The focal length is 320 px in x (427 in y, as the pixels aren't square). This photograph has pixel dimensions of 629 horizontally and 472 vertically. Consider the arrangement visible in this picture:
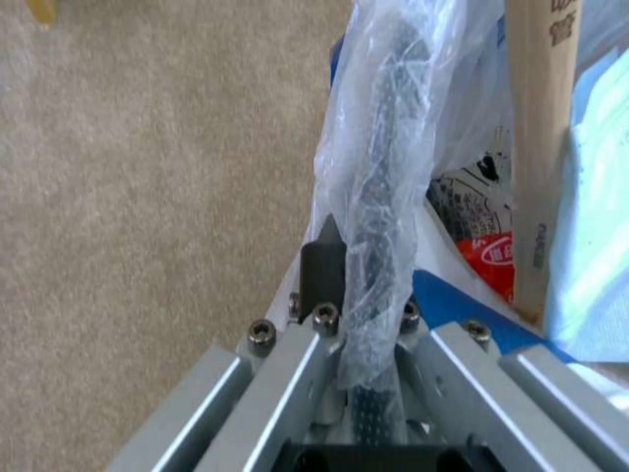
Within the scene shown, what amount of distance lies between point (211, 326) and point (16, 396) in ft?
0.732

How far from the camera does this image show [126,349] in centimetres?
40.1

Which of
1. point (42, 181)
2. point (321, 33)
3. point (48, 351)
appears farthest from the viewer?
point (321, 33)

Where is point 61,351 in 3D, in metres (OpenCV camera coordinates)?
(-0.309, 0.104, 0.389)

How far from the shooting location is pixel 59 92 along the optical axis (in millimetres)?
476

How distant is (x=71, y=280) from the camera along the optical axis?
41.0 cm

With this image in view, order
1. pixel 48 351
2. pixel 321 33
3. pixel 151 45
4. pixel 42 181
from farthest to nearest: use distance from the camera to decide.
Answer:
pixel 321 33, pixel 151 45, pixel 42 181, pixel 48 351

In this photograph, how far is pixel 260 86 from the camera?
53.4 cm

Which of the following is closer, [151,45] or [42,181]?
[42,181]

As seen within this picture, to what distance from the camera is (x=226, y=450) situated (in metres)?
0.061

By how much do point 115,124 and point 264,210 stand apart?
24.3 cm

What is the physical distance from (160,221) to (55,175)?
152 millimetres

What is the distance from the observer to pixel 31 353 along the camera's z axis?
38.3cm

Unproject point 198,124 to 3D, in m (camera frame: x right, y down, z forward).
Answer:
(-0.179, -0.132, 0.497)

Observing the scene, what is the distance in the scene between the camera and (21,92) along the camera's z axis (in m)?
0.467

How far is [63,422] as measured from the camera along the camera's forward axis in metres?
0.372

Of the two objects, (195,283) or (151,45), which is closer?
(195,283)

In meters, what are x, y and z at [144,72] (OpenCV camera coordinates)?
(-0.270, -0.198, 0.508)

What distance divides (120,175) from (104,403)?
0.230m

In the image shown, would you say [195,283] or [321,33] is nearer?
[195,283]

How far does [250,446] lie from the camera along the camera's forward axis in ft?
0.201

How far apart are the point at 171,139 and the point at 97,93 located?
12.6 centimetres

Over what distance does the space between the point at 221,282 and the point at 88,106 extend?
289 millimetres
